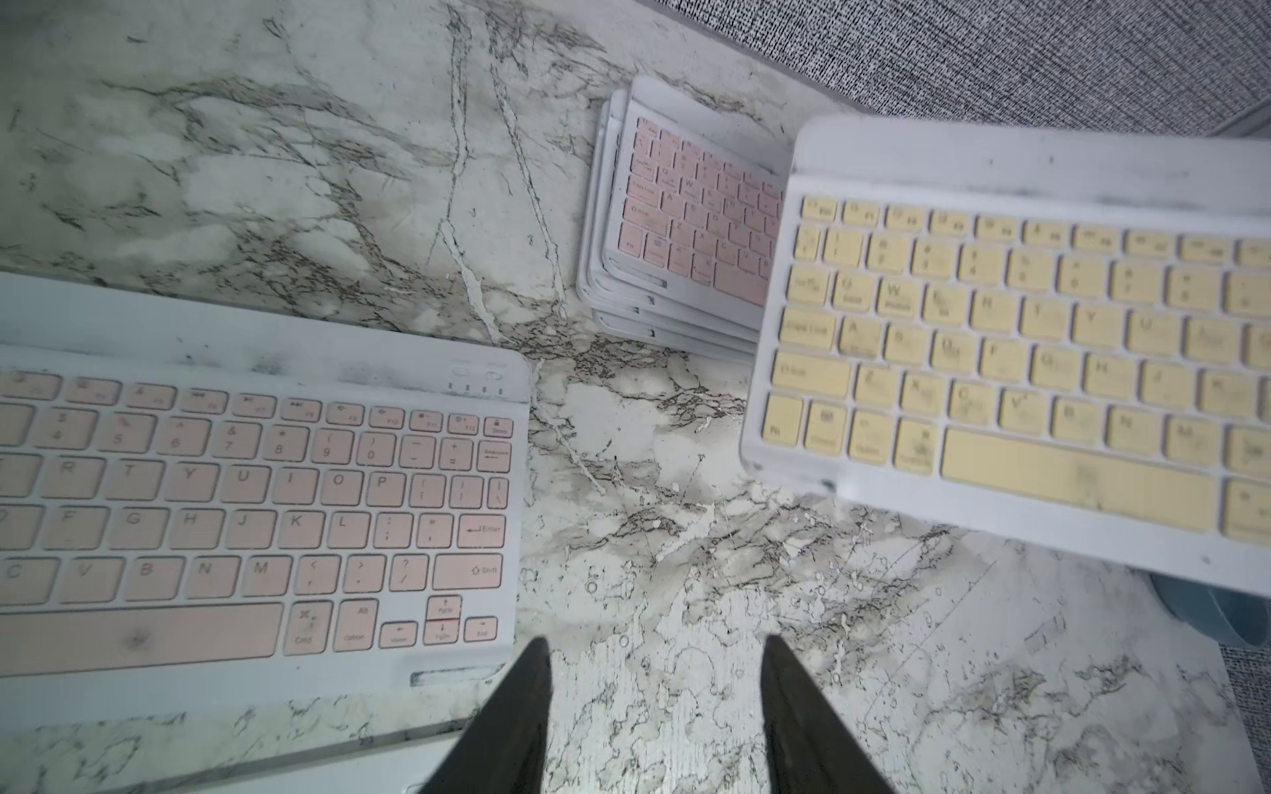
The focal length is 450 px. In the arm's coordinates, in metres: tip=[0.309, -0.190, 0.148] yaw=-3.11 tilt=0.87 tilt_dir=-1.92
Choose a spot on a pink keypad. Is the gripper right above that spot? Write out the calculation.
Pink keypad: pixel (253, 495)
Going straight down, the gripper lands at: (534, 603)
Offset right in the picture ≈ -0.117 m
Offset up in the picture ≈ 0.042 m
Picture right, in the arm's axes = (cos(yaw), sin(yaw)) = (cos(-3.11), sin(-3.11)) = (-1.000, -0.032)
Picture up, in the arm's axes = (-sin(yaw), cos(yaw)) = (0.032, -1.000)
Move = offset right × picture right + offset up × picture up = -0.117 × (-1.000, -0.032) + 0.042 × (0.032, -1.000) = (0.118, -0.038) m
Target = tip + move = (0.309, -0.190) + (0.118, -0.038) = (0.427, -0.228) m
Length of the move = √(0.118² + (-0.038)²) = 0.124 m
Lined up (within 0.02 m)? 0.124 ≥ 0.02, so no
